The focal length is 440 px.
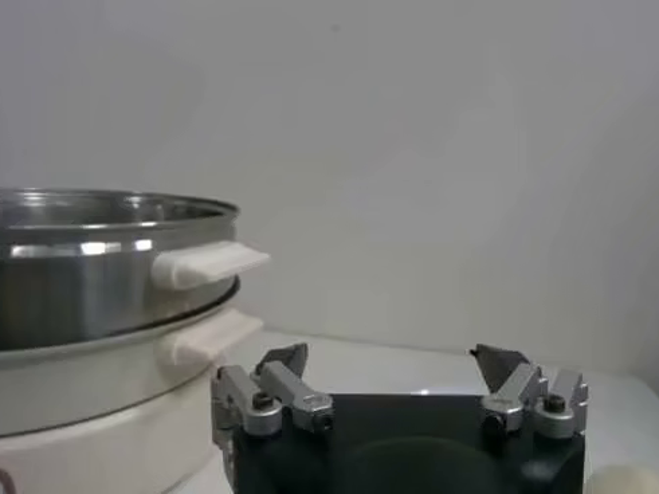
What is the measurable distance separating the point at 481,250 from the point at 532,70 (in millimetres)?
247

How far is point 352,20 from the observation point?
598 mm

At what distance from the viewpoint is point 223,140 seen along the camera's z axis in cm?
68.0

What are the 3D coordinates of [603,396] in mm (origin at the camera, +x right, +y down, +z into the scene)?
(372, 204, 559)

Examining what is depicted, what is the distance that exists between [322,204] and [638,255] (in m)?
0.447

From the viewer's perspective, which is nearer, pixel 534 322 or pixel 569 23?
pixel 569 23

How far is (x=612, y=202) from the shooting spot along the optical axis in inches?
21.74

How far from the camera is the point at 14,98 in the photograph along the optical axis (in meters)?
0.761

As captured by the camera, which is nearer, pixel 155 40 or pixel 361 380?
pixel 361 380

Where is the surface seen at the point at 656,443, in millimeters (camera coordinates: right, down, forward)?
(374, 225, 461)

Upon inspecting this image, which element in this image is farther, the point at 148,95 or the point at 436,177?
the point at 148,95

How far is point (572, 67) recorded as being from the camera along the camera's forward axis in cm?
53.9

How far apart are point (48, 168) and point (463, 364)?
2.411ft

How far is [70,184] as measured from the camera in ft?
2.503

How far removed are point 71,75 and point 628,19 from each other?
0.806 m

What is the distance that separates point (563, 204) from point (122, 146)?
668mm

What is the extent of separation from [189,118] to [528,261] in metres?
0.542

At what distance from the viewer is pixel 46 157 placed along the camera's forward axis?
765 mm

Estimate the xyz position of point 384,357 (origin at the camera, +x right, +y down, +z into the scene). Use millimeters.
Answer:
(84, 165, 650)

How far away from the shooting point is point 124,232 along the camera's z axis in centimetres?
26.4

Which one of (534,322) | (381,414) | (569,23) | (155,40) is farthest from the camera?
(155,40)

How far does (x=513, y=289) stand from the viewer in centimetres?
60.8

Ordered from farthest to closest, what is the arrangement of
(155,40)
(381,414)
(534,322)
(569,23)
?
(155,40)
(534,322)
(569,23)
(381,414)
